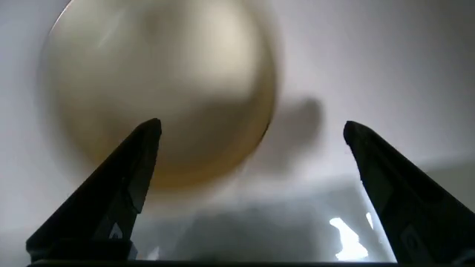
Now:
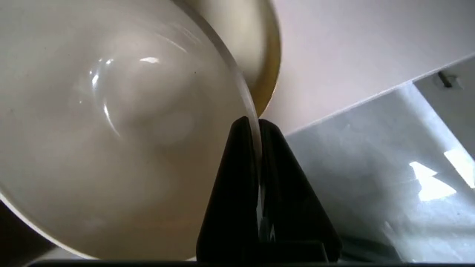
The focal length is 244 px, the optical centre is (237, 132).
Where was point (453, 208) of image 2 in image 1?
out of view
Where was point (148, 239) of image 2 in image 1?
out of view
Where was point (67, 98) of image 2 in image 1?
out of view
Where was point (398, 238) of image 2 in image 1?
out of view
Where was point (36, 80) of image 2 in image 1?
out of view
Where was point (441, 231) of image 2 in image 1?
out of view
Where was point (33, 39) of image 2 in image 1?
out of view
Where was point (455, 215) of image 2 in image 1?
out of view
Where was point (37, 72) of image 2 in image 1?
out of view
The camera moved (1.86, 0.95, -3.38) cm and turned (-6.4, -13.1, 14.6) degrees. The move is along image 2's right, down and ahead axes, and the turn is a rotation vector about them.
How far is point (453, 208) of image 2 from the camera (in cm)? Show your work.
Same point in image 1: out of view, so can't triangulate
Depth by eye ≈ 50.9 cm
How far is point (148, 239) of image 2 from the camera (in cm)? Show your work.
Same point in image 1: out of view, so can't triangulate
Depth by eye ≈ 15.1 cm
